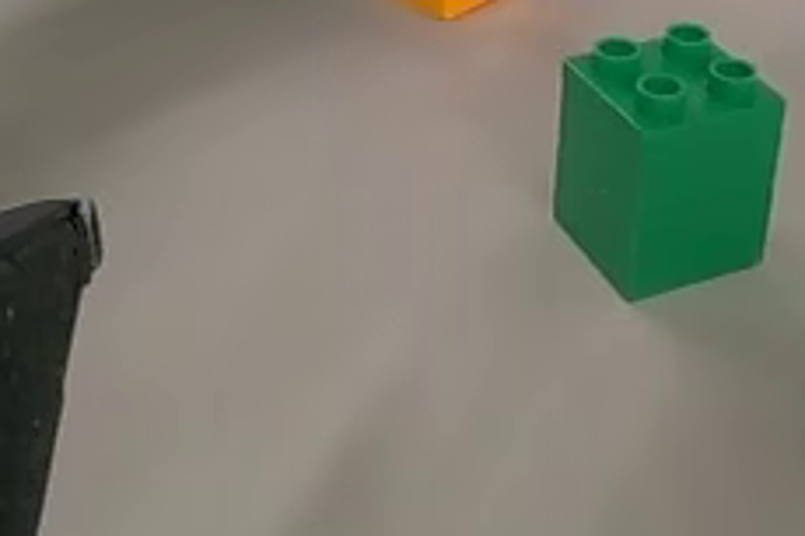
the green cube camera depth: 25 centimetres
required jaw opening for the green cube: 4 centimetres
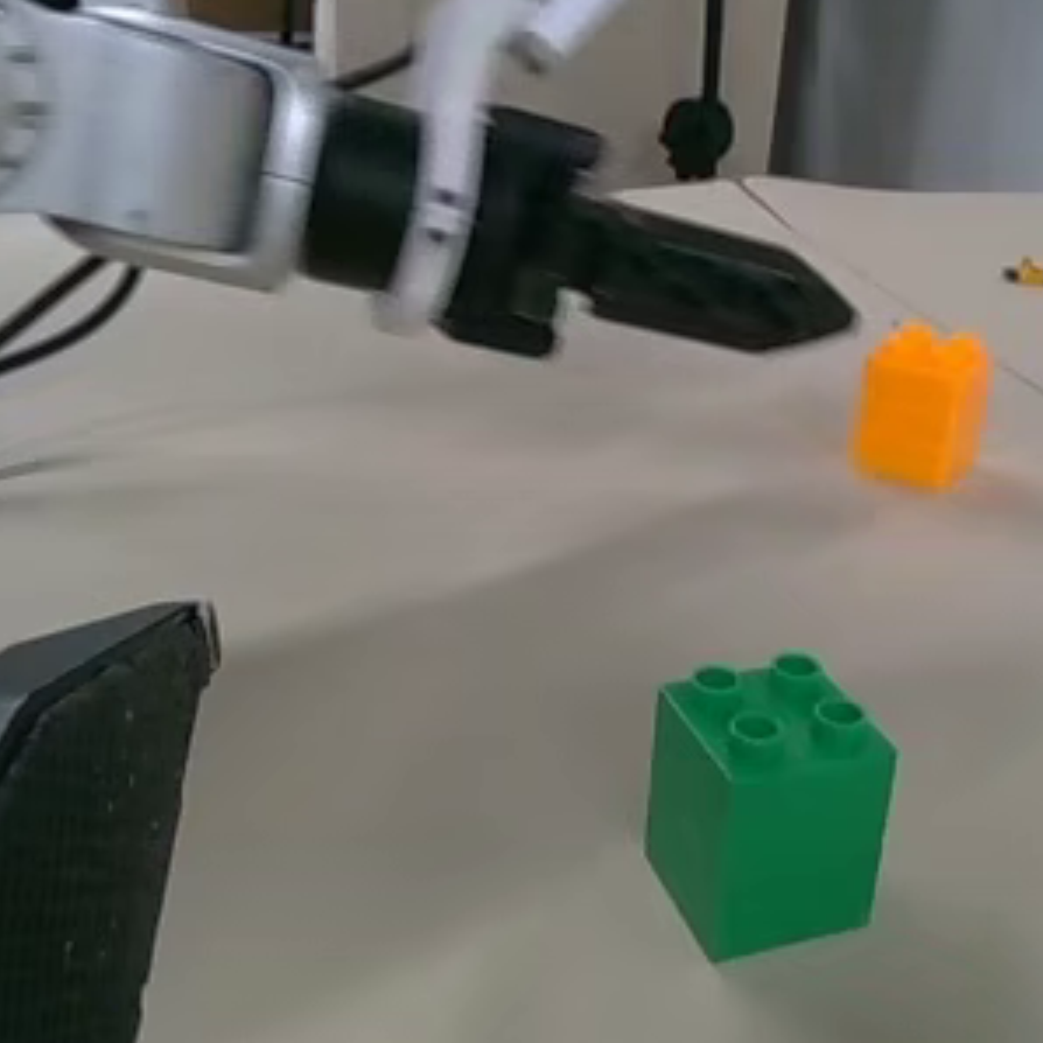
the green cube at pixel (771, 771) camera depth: 23 centimetres
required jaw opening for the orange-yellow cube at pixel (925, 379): 4 centimetres
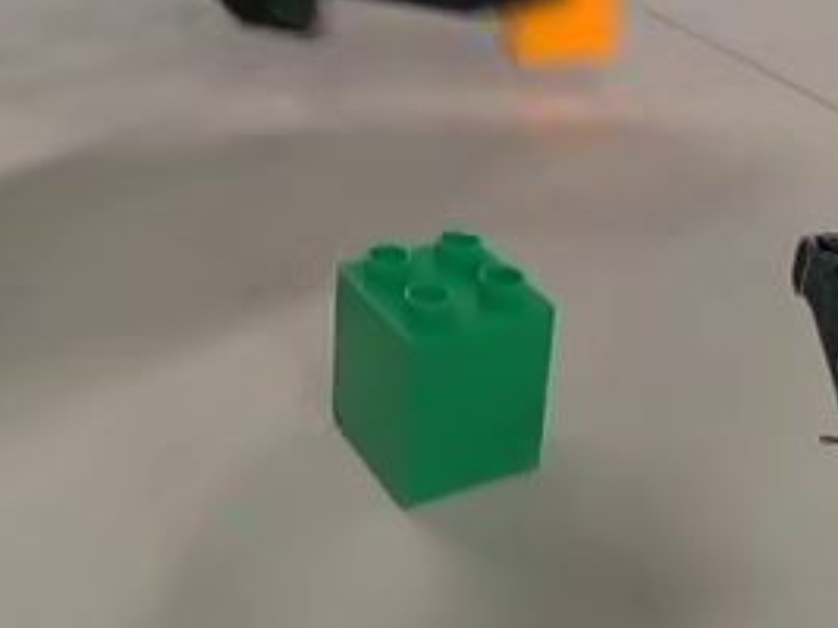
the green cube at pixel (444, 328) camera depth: 23 centimetres
